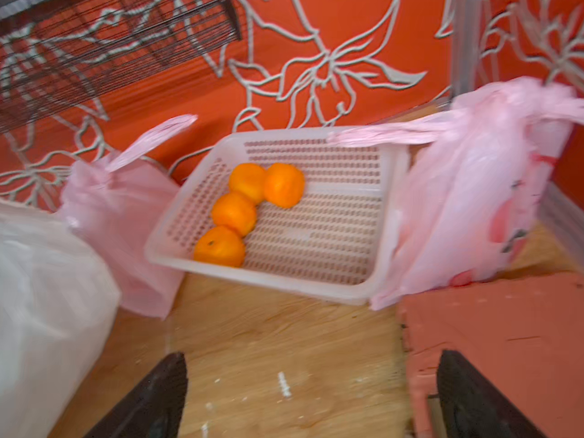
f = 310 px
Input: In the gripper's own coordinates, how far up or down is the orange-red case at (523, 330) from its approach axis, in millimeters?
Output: down by 145 millimeters
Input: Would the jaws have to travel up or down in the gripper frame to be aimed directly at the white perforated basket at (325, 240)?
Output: down
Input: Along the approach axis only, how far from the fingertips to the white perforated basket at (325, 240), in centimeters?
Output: 34.3 centimeters
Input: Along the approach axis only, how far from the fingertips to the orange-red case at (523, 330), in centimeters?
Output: 14.2 centimeters
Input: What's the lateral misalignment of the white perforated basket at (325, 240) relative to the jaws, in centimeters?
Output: right by 1.6 centimeters
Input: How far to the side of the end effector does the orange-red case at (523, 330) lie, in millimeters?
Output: right by 196 millimeters
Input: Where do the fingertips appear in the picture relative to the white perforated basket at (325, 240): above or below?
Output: below
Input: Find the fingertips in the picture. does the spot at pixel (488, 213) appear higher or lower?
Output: higher
